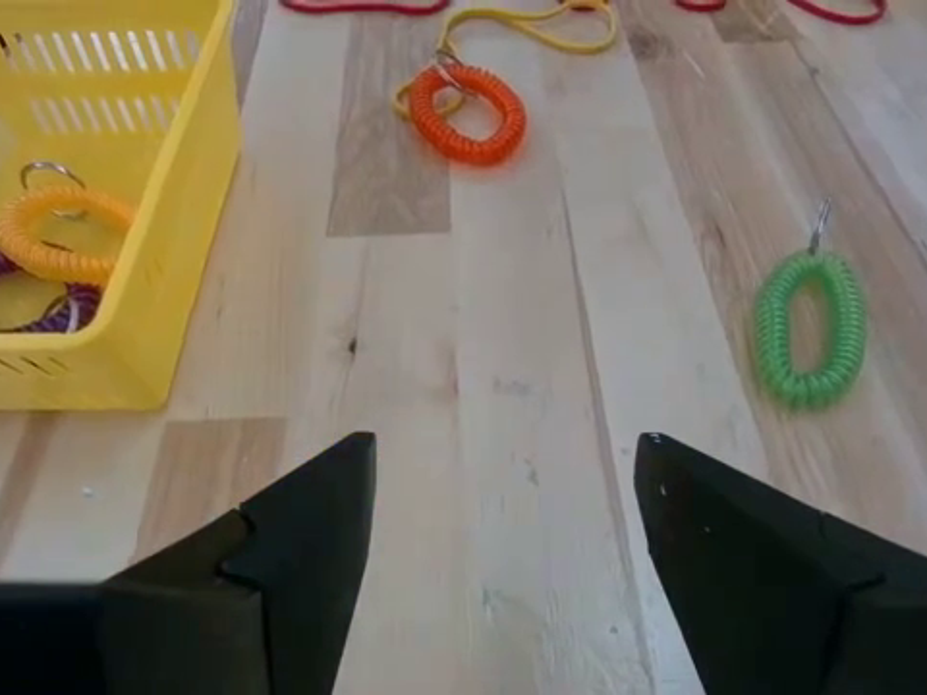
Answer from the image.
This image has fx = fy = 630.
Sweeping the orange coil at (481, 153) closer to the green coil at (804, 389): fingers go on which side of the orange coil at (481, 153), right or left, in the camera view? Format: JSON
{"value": "left"}
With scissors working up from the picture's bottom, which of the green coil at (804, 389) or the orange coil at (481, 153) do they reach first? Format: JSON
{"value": "the green coil"}
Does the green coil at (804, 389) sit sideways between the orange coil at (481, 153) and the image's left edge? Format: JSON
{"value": "no"}
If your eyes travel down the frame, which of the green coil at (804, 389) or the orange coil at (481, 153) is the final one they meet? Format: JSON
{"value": "the green coil"}
